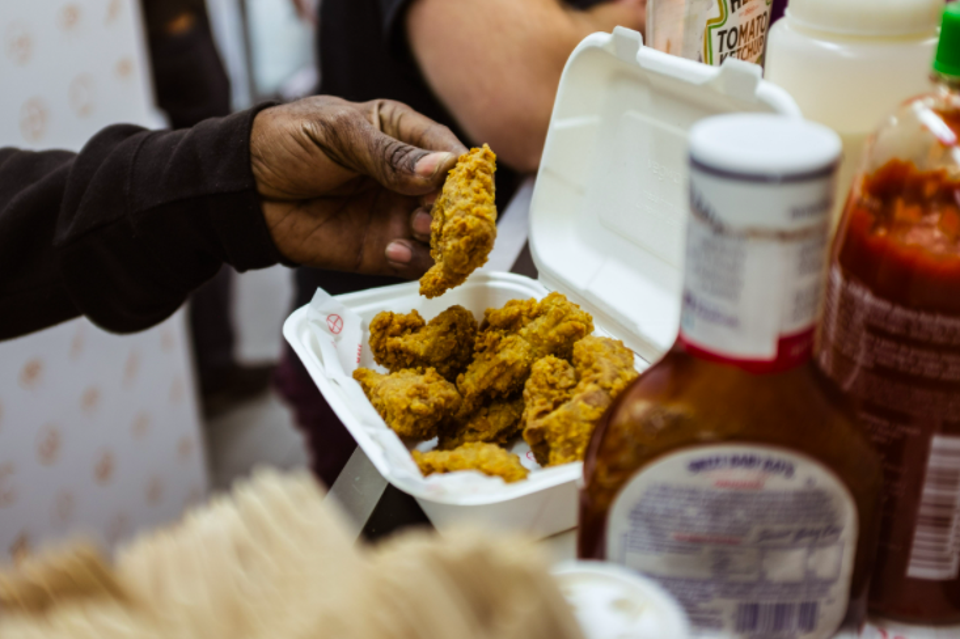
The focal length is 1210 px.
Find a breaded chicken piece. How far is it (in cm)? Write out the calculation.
Location: (462, 223)
Edge pixels: (440, 295), (485, 146)
Size in the image = √((485 − 440)² + (295 − 146)²) = 156 px
Physical size ≈ 8.2 cm
Depth = focal length × physical size ÷ size in the image = 1210 × 8.2 ÷ 156 = 63.6 cm
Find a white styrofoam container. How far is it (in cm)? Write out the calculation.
Location: (574, 252)
Edge pixels: (413, 495), (696, 63)
Size in the image = √((696 − 413)² + (495 − 63)²) = 516 px
Physical size ≈ 27.8 cm
Depth = focal length × physical size ÷ size in the image = 1210 × 27.8 ÷ 516 = 65.2 cm
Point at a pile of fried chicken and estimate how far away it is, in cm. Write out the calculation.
Location: (495, 383)
Edge pixels: (362, 385), (634, 377)
Size in the image = √((634 − 362)² + (385 − 377)²) = 272 px
Physical size ≈ 14.2 cm
Depth = focal length × physical size ÷ size in the image = 1210 × 14.2 ÷ 272 = 63.2 cm
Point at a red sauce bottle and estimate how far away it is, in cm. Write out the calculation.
Location: (743, 410)
Edge pixels: (731, 638), (755, 115)
Size in the image = √((755 − 731)² + (638 − 115)²) = 524 px
Physical size ≈ 18.6 cm
Depth = focal length × physical size ÷ size in the image = 1210 × 18.6 ÷ 524 = 43.0 cm
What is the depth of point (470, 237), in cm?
62.9
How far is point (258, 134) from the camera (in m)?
0.751
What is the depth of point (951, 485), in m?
0.449
